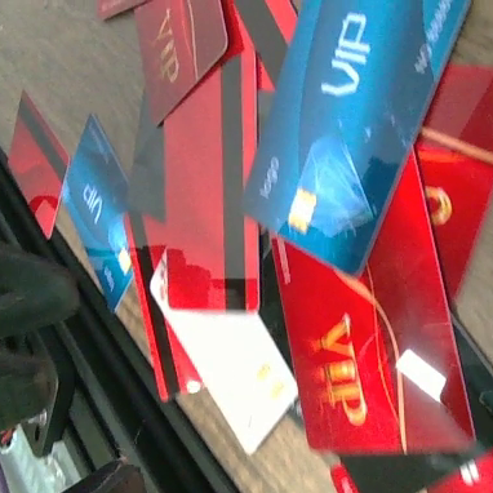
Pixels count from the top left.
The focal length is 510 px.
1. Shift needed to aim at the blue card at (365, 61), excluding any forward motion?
Right 1.1 centimeters and up 7.5 centimeters
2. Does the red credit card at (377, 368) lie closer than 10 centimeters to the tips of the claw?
Yes
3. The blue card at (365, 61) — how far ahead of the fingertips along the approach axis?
7.6 centimeters
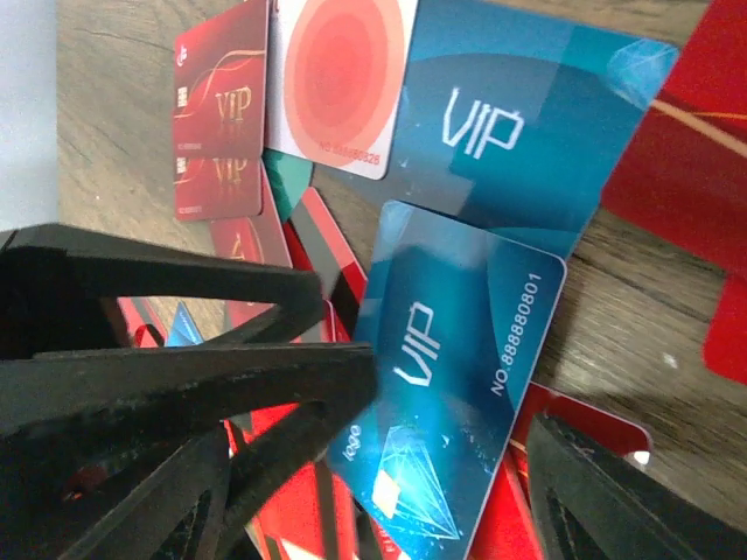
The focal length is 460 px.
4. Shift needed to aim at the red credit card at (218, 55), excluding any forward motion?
Left 6.4 centimeters and up 7.6 centimeters
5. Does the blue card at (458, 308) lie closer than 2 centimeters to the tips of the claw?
No
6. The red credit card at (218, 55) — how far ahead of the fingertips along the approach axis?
12.8 centimeters
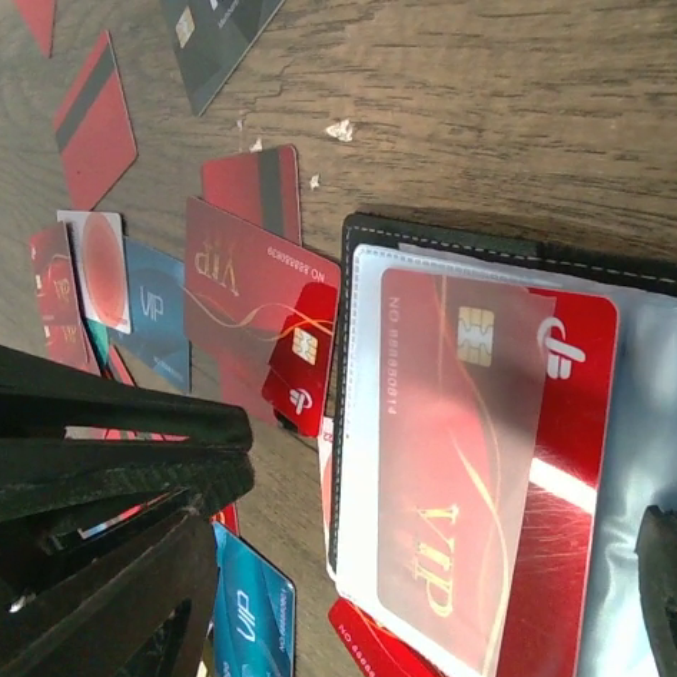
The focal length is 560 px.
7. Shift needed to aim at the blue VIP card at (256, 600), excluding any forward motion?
Left 6.4 centimeters and down 10.6 centimeters
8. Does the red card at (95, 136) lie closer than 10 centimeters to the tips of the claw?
No
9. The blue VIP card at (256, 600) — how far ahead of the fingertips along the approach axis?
7.7 centimeters
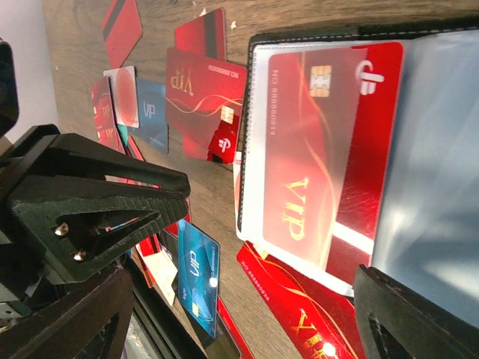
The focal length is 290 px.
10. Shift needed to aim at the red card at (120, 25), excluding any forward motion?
Left 11.0 centimeters and up 8.7 centimeters
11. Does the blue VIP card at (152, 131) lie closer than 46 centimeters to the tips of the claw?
Yes
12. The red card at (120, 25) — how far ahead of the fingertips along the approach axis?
22.1 centimeters
